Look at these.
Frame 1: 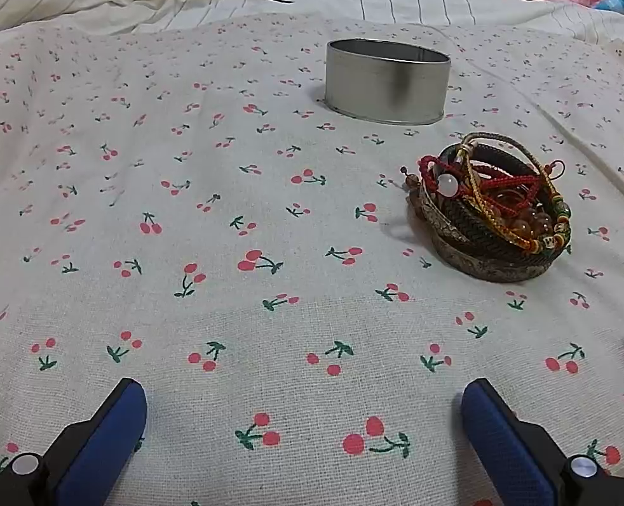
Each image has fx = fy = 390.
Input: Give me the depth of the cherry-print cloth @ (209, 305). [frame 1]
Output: The camera is 14.1 centimetres from the cherry-print cloth @ (209, 305).
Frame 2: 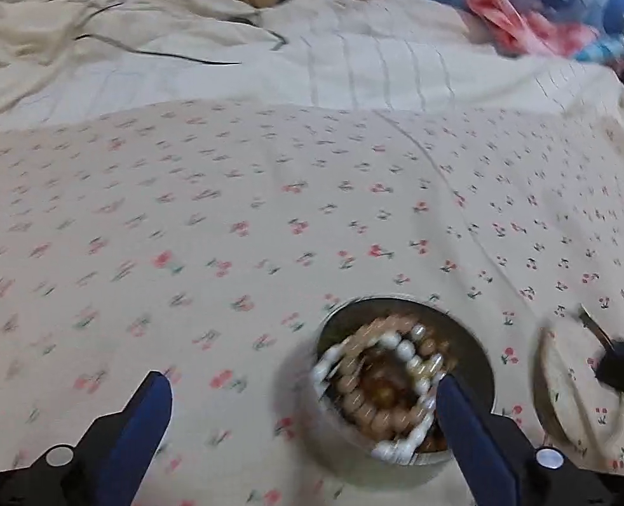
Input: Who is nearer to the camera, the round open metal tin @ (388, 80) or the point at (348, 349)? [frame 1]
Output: The point at (348, 349) is the nearer one.
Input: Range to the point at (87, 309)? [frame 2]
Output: Roughly 20.5 centimetres from the viewpoint.
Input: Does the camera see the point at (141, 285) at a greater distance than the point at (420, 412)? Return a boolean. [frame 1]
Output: true
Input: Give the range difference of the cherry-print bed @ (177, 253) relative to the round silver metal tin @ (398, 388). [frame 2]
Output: That's about 6.8 centimetres.
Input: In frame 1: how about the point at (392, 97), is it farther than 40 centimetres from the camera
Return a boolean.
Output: false
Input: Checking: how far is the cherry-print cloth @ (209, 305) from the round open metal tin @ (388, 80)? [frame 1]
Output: Somewhere around 20.5 centimetres.
